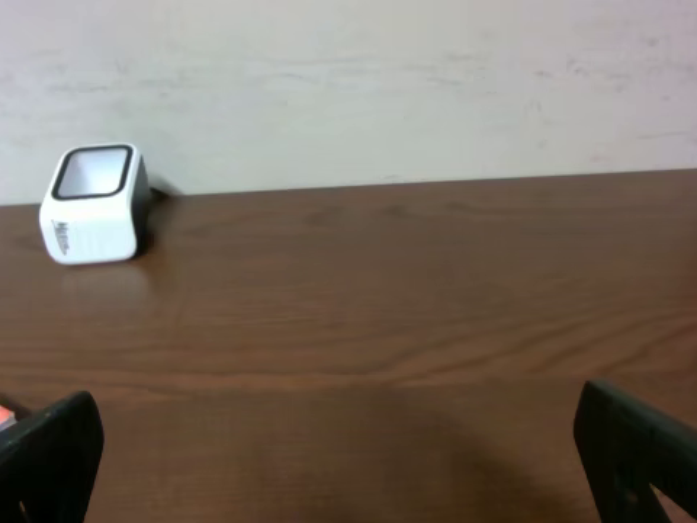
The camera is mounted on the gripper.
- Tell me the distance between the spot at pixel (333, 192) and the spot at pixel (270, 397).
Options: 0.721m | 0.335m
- 0.335m
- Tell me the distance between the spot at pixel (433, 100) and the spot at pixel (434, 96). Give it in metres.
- 0.005m
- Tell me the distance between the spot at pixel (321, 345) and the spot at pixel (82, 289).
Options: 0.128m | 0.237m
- 0.237m
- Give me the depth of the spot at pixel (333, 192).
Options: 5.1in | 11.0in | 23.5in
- 23.5in
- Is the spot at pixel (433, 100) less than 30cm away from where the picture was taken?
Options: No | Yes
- No
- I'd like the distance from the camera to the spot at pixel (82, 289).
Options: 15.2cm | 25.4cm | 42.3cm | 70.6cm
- 42.3cm
